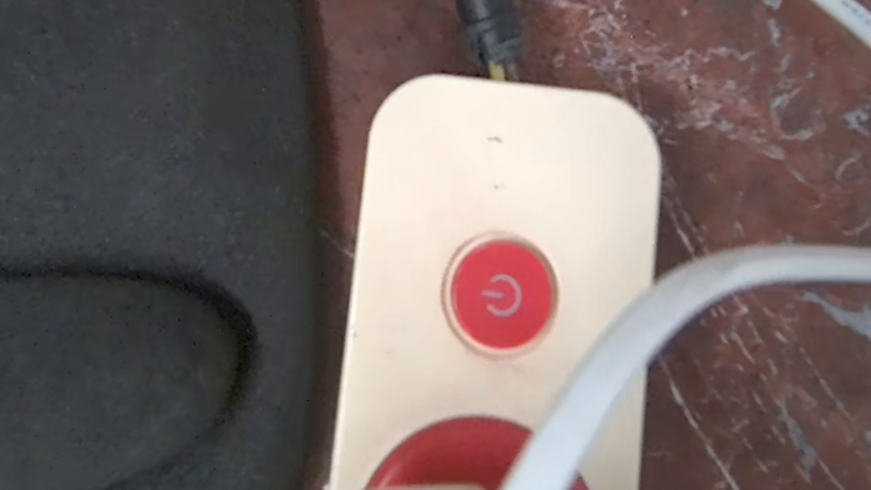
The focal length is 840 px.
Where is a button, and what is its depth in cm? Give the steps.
Position in the image: (499, 294)
Edges: (460, 253), (541, 334)
Apparent span = √((541 - 460)² + (334 - 253)²) = 115 px
Physical span ≈ 1.7 cm
Depth = focal length × physical span / apparent span = 840 × 1.7 / 115 = 12.4 cm
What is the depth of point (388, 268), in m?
0.129
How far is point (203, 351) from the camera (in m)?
0.135
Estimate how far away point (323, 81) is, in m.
0.160
